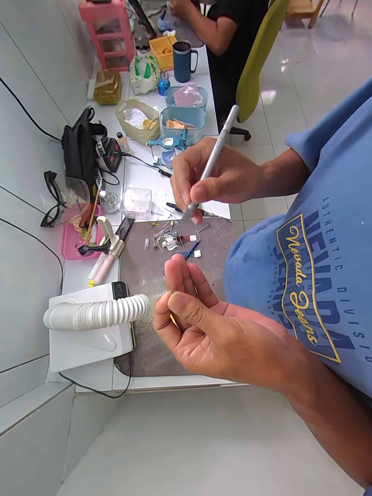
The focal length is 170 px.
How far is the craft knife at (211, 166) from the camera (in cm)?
18.1
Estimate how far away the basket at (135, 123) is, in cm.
71.6
